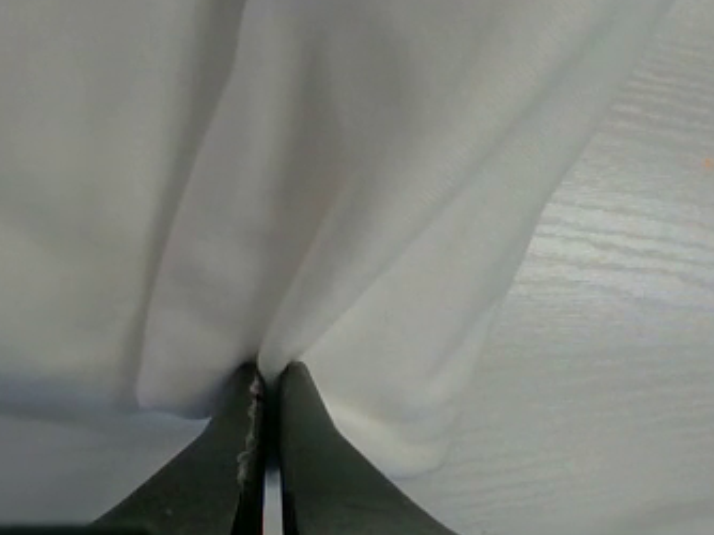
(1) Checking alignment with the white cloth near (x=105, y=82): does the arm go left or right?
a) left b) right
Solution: a
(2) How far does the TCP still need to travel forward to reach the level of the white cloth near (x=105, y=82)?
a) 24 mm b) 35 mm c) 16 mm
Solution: b
